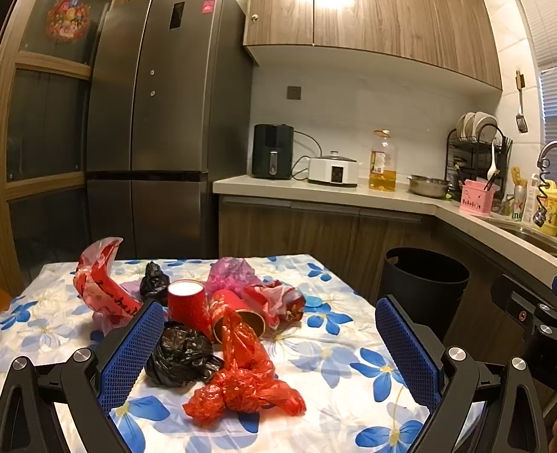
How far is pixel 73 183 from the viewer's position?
104.2 cm

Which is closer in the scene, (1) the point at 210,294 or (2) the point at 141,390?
(2) the point at 141,390

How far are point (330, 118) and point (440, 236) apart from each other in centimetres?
97.0

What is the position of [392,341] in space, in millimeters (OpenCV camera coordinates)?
(47, 47, 93)

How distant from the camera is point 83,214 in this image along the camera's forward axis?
116.0cm

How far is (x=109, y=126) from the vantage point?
0.99 m

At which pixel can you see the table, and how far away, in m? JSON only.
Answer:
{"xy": [315, 447], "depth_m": 0.205}

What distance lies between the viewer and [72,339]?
270 millimetres

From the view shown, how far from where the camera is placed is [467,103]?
1.30m

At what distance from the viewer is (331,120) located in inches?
59.30

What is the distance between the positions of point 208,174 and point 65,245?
3.004 feet

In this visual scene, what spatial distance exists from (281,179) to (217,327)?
3.716 ft

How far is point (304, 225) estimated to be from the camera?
1.12 meters

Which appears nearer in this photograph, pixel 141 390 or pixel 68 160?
pixel 141 390

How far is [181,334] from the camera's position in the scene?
27.4 centimetres

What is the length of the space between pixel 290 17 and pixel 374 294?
1487 millimetres

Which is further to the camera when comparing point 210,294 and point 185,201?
point 185,201

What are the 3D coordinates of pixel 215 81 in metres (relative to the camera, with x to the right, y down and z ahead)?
(-0.262, -0.615, 0.962)
